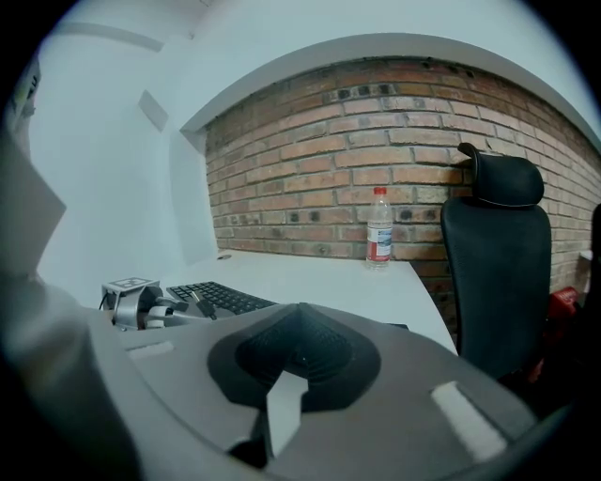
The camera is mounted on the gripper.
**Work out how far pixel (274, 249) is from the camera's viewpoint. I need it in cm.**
About 66.8cm from the camera.

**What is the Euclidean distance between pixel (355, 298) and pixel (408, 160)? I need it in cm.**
About 46.7cm apart.

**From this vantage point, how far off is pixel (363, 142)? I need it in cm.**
Looks like 41.3cm.

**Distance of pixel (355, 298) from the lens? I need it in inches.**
Somewhere near 12.3in.

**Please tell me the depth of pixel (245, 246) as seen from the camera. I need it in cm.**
Around 74.8cm.

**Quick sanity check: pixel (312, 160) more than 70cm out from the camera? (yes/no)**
No

